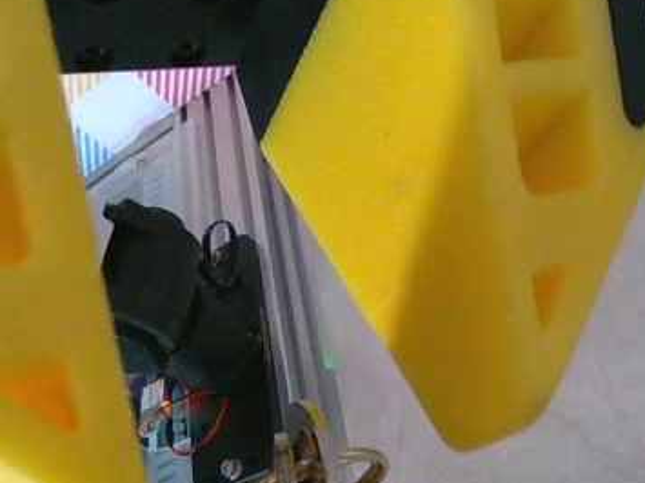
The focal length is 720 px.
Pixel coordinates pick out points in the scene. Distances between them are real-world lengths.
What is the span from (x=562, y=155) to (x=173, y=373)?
0.41 metres

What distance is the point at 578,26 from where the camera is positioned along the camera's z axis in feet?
0.26

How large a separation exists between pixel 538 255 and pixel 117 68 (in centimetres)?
7.9

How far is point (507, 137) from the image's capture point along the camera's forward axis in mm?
73

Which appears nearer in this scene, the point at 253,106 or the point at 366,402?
the point at 253,106

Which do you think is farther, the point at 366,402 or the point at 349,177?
the point at 366,402

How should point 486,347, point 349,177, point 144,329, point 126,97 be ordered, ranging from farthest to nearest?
point 126,97
point 144,329
point 349,177
point 486,347

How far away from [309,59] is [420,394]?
50 millimetres

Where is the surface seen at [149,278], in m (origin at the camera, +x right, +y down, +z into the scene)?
(-0.100, 0.022, 0.408)

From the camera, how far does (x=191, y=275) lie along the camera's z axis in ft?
1.41

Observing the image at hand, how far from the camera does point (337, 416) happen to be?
43.5 centimetres

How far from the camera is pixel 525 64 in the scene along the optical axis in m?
0.08

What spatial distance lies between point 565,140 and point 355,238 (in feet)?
0.10

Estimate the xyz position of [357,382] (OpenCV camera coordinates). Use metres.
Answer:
(0.021, 0.088, 0.441)

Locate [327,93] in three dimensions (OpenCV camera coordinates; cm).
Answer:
(0.1, -2.0, 10.0)

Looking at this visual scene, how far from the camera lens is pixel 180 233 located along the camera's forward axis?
0.43m

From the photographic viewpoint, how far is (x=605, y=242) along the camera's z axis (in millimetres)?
78

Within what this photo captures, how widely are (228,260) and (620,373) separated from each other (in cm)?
29.1

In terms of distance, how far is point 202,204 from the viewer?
62.5 centimetres

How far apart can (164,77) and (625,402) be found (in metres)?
0.52

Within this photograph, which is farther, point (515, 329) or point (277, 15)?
point (277, 15)

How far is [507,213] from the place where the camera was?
7.2 cm

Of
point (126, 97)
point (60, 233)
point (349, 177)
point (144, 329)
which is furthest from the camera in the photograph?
point (126, 97)
